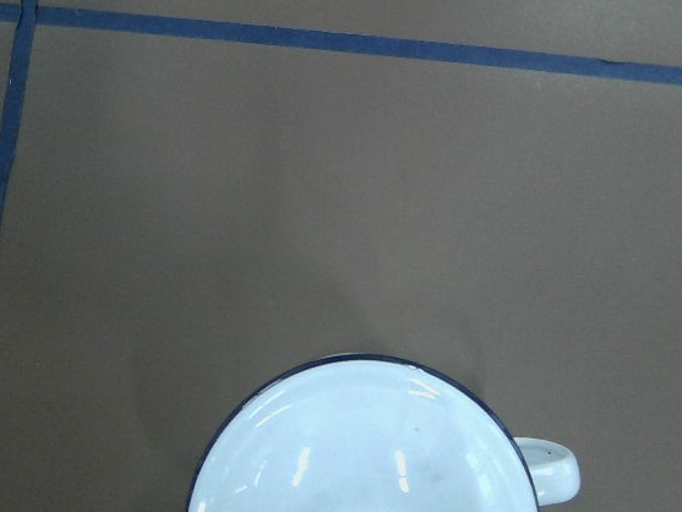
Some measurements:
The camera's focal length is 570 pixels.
In this image, which is closer: the spot at (194, 279) or the spot at (377, 384)? Answer: The spot at (377, 384).
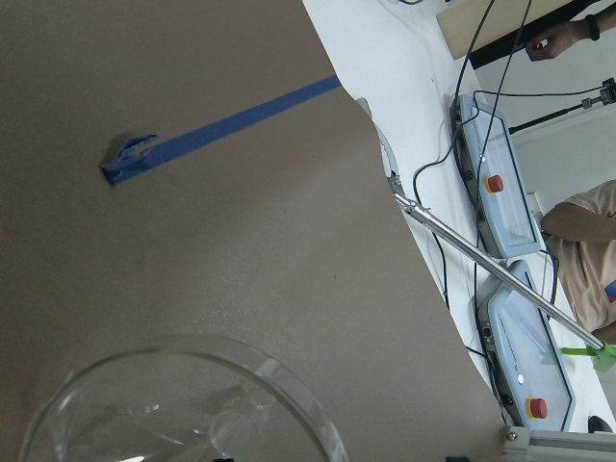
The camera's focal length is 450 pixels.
In this image, which is closer: the spot at (269, 110) or the spot at (550, 338)? Answer: The spot at (269, 110).
